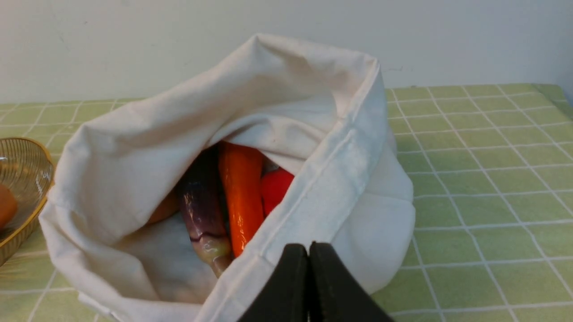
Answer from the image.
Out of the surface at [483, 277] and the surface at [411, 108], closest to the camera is the surface at [483, 277].
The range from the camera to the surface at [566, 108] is 56 centimetres.
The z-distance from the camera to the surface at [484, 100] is 56 centimetres.
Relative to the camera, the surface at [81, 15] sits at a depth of 49 centimetres.
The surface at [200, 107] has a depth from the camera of 28 centimetres.
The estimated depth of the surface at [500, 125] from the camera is 51 centimetres.
